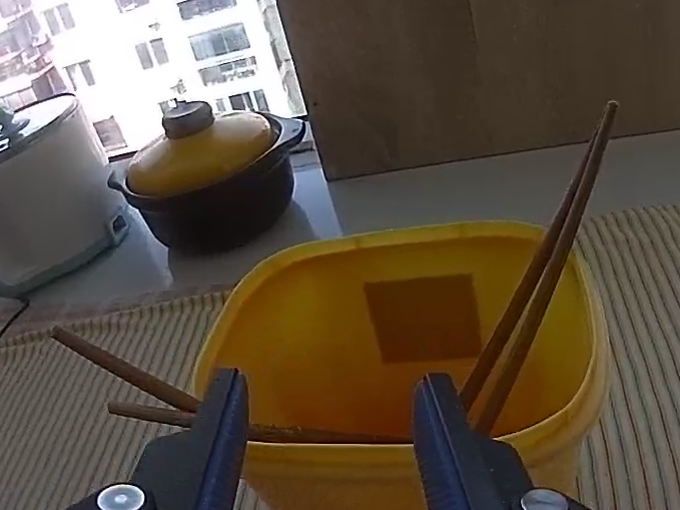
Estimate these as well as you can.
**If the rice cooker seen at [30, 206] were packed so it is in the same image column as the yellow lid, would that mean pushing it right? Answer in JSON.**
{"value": "yes"}

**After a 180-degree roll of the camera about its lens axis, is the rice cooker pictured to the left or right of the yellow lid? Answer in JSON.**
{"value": "right"}

